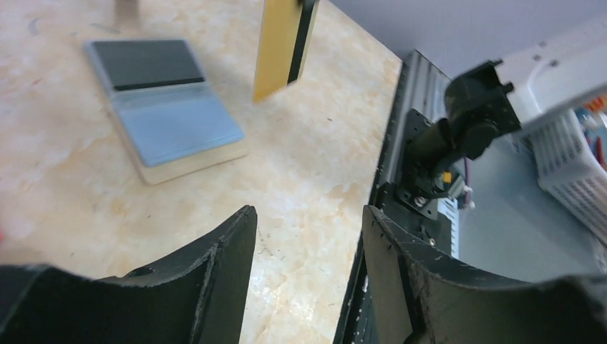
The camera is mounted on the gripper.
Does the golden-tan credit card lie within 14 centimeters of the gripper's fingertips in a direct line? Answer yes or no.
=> yes
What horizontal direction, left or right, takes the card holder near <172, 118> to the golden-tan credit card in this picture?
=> right
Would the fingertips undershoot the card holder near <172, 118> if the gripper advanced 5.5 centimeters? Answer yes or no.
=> yes
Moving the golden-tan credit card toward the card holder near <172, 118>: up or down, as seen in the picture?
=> down
